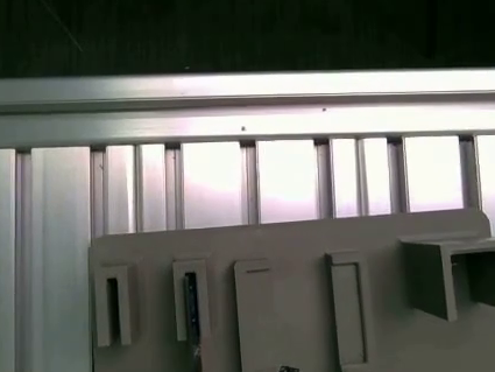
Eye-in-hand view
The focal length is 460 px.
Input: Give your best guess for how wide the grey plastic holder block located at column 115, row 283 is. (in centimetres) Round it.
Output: approximately 2 cm
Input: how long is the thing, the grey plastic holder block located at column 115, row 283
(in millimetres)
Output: approximately 35 mm
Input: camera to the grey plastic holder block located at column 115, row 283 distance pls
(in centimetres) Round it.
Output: approximately 22 cm
